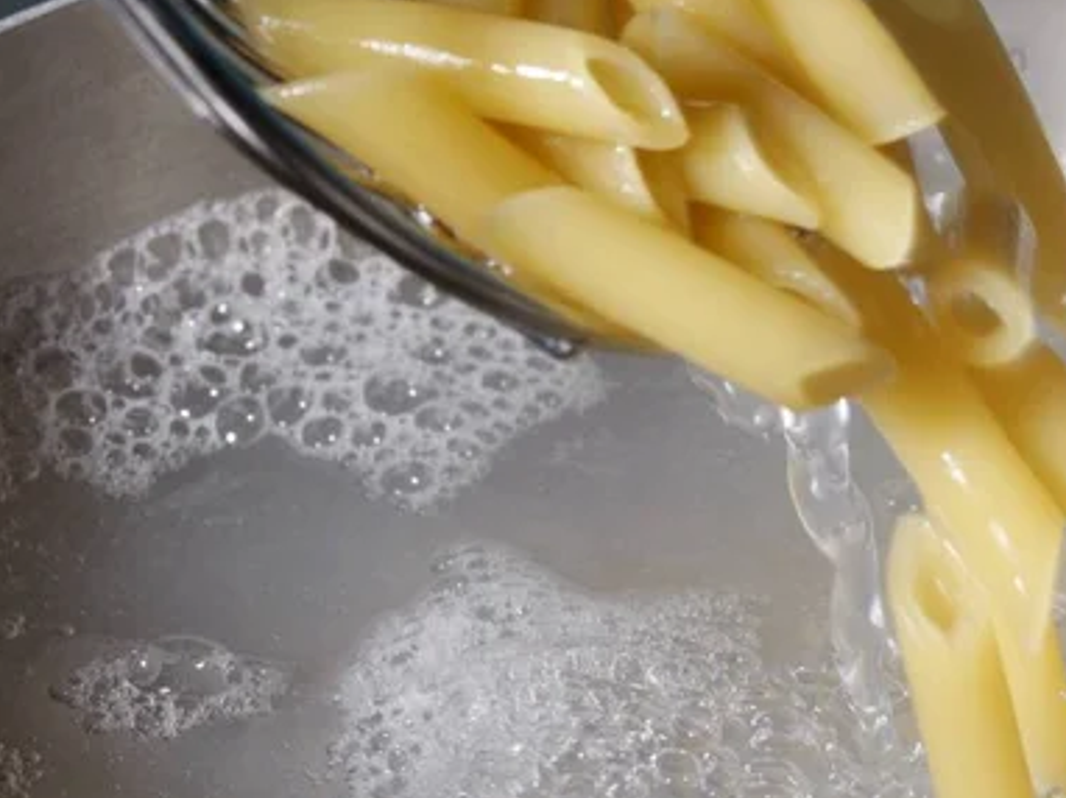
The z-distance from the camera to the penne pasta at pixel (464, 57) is 0.44m.
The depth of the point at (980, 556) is 0.44m.
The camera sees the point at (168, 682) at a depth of 0.50m.
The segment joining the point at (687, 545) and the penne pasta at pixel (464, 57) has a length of 0.11m.
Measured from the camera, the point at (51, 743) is 0.49m away.
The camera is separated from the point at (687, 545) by 0.53m.
